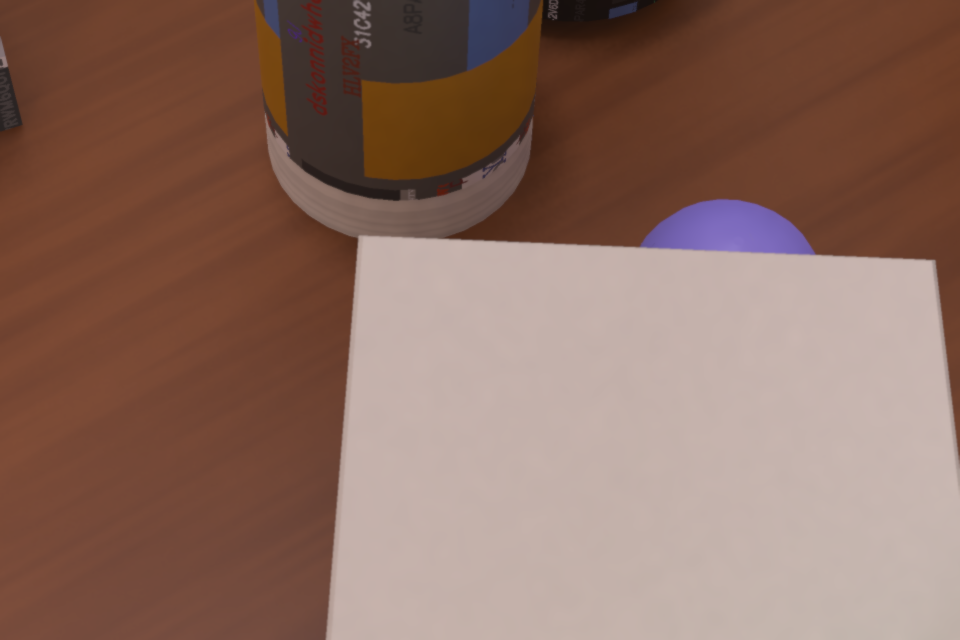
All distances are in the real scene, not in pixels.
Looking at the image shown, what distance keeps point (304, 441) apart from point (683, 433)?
103 mm

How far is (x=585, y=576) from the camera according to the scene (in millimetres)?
298

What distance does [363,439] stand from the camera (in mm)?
310

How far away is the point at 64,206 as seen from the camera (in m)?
0.421

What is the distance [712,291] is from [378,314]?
55mm

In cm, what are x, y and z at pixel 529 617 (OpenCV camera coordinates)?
(0.7, 4.4, 29.4)

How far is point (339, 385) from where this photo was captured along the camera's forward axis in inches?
15.68

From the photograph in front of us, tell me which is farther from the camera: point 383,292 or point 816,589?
point 383,292

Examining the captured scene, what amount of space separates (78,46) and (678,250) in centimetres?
17.5

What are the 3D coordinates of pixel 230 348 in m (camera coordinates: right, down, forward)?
(-0.051, 0.006, 0.402)

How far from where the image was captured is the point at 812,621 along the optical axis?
0.295 m

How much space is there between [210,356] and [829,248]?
132 millimetres

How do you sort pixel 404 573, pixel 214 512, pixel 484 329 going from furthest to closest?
pixel 214 512 > pixel 484 329 > pixel 404 573

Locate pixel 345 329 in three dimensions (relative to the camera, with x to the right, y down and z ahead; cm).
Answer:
(-2.8, 0.2, 40.6)

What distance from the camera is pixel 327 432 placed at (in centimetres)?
39.2

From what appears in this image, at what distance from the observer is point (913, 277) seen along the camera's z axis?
33.1 centimetres

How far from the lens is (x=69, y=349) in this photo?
0.401 metres

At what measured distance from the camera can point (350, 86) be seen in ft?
1.240

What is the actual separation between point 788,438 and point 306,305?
0.130m

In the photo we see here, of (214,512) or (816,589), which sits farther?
(214,512)

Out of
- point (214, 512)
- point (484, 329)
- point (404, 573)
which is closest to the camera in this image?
point (404, 573)
